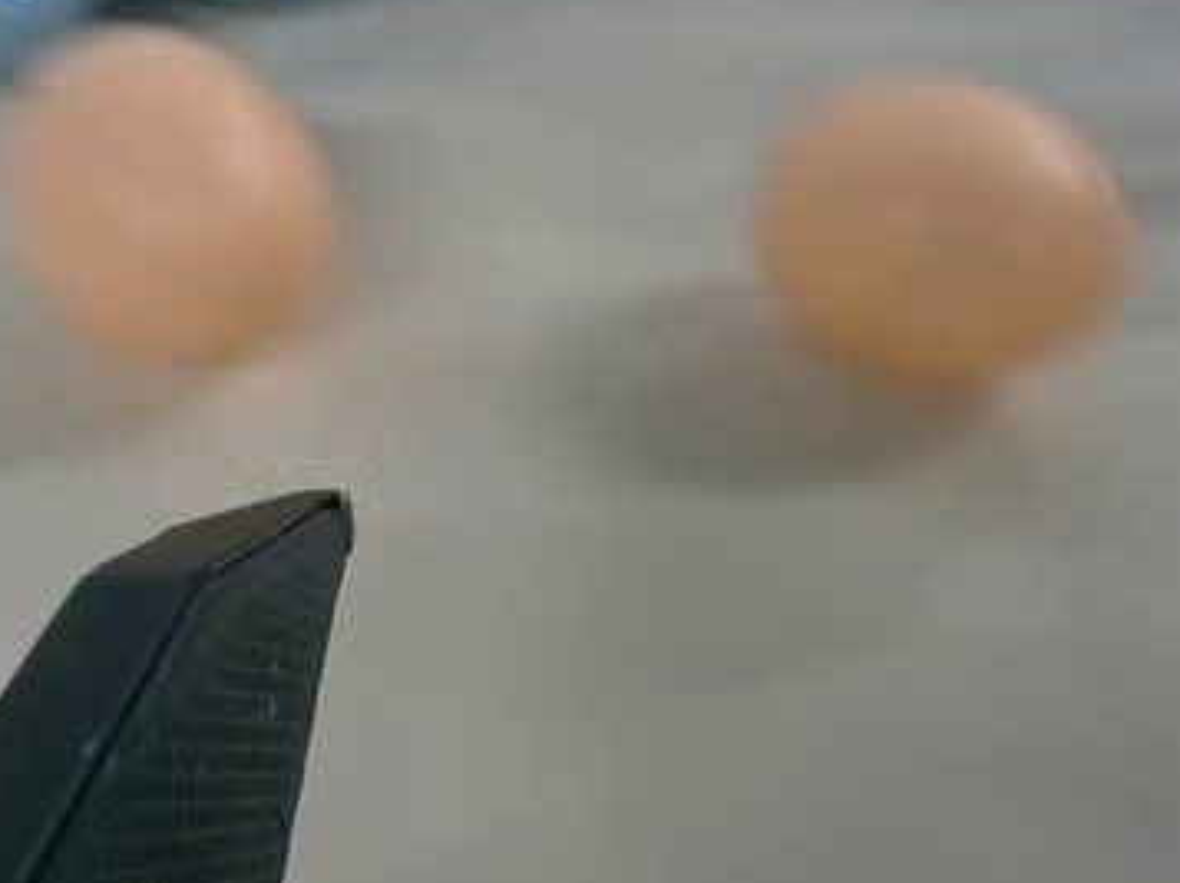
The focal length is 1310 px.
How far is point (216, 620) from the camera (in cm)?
7.5
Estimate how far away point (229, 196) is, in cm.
17.6
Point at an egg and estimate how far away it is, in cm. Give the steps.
Location: (946, 233)
Endpoints: (758, 231), (1135, 231)
Size in pixels = 1135 - 758 = 377 px
Physical size: about 5.0 cm
Depth = focal length * physical size / size in pixels = 1310 * 5.0 / 377 = 17.4 cm
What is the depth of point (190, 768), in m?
0.07
